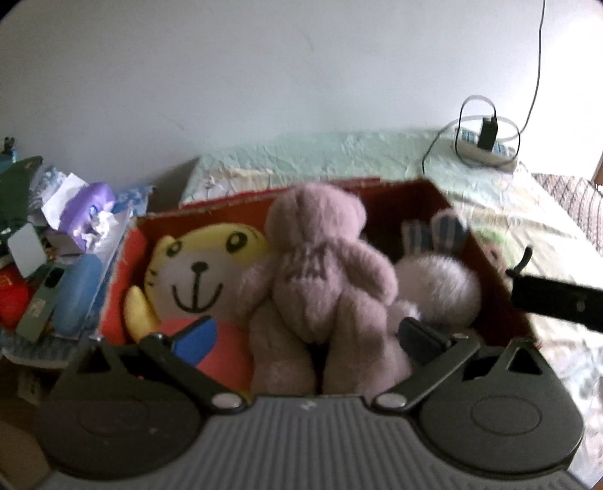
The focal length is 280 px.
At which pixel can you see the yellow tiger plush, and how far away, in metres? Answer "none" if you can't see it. x=199, y=271, 0.182 meters
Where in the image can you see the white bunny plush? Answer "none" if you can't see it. x=437, y=286
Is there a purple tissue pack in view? yes
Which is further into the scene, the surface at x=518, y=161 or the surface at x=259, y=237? the surface at x=518, y=161
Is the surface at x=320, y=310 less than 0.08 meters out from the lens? no
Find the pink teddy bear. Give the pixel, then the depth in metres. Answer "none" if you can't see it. x=323, y=271, 0.157 meters
